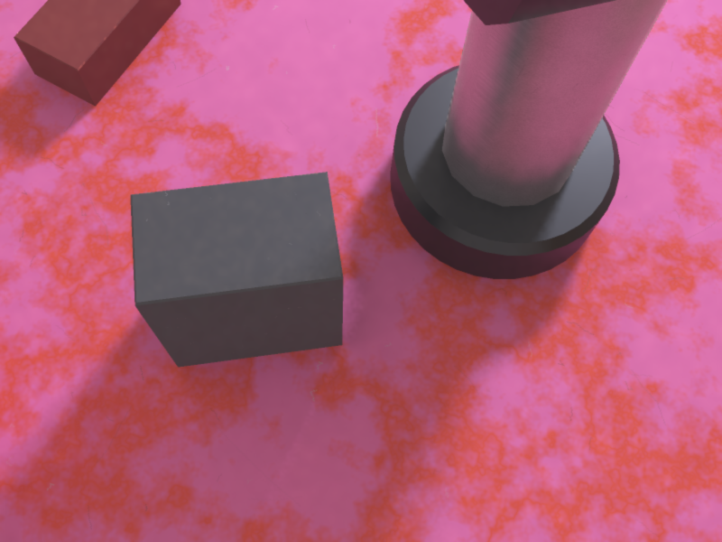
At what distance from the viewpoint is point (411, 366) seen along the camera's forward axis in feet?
1.127

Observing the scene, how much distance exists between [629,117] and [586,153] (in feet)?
0.217

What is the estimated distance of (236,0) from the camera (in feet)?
1.370

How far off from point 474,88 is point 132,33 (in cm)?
19.3

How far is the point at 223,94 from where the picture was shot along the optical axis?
0.395 metres

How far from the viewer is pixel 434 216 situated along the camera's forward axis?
1.097 feet

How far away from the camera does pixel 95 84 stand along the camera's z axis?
0.380m

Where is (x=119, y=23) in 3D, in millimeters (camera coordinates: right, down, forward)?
(-115, -118, 374)

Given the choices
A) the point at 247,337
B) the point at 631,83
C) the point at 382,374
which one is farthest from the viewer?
the point at 631,83

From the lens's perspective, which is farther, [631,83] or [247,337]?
[631,83]

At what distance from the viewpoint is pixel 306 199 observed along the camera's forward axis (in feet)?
0.931

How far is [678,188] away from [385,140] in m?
0.145

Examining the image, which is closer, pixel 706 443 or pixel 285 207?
pixel 285 207

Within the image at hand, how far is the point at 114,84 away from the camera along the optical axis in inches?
15.56

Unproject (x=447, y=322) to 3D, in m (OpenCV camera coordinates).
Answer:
(0.039, 0.023, 0.352)

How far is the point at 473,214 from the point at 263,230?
100mm

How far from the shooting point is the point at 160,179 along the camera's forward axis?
1.231 ft
